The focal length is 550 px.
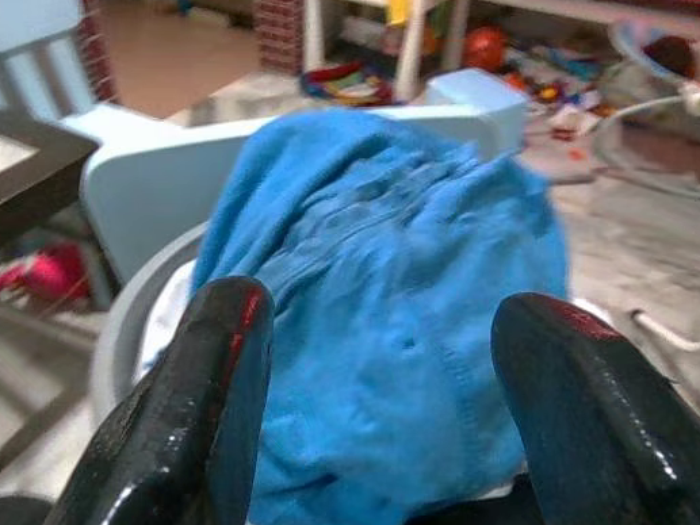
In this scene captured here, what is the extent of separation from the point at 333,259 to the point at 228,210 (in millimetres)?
98

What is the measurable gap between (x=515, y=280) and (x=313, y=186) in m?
0.130

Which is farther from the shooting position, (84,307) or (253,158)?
(84,307)

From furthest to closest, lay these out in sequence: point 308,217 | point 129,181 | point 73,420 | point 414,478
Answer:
point 73,420 → point 129,181 → point 308,217 → point 414,478

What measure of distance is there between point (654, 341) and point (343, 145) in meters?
1.100

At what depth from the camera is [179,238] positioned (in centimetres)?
44.1

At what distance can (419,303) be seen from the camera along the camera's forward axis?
285 mm

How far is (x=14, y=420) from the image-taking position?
3.162ft

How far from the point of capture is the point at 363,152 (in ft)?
1.175

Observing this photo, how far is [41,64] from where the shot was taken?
3.784 feet

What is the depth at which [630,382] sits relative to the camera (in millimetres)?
67

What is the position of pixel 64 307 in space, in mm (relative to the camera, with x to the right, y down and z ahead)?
(-610, 97, 1170)

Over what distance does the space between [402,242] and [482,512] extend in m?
0.143

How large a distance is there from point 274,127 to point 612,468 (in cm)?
34.7

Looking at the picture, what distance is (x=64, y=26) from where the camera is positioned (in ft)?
3.788

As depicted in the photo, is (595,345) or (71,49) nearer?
(595,345)

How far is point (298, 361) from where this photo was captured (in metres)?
0.284

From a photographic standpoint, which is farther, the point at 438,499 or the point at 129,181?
the point at 129,181

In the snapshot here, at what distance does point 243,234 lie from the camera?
12.87 inches

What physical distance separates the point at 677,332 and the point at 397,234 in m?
1.161

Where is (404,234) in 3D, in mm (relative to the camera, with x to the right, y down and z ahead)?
(30, -15, 308)

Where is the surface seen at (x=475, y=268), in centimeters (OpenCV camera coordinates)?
(7.1, 0.4, 31.3)

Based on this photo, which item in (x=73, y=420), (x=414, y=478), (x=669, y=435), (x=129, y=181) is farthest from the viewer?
(x=73, y=420)
